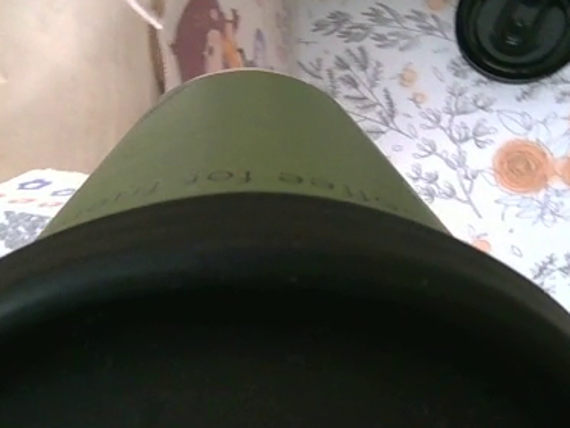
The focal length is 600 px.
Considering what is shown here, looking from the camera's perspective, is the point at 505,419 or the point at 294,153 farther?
the point at 294,153

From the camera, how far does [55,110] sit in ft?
1.115

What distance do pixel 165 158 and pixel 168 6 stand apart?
0.168 meters

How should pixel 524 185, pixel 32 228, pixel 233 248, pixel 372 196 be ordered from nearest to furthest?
1. pixel 233 248
2. pixel 372 196
3. pixel 524 185
4. pixel 32 228

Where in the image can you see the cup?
(248,187)

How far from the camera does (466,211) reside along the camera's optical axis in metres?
0.451

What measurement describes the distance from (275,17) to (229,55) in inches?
4.92

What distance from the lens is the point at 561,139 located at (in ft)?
1.447

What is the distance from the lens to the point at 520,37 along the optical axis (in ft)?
1.432

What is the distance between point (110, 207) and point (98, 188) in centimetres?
1.1

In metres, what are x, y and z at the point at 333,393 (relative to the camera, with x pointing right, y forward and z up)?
(0.004, 0.050, -0.015)

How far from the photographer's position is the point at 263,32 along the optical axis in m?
0.358

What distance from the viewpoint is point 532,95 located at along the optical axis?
0.448 m

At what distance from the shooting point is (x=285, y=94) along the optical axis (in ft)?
0.378

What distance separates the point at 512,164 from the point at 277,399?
0.435m

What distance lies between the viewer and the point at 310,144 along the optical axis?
85 mm

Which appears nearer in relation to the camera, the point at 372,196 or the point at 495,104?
the point at 372,196

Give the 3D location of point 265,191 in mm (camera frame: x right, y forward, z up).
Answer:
(-2, 63, 2)
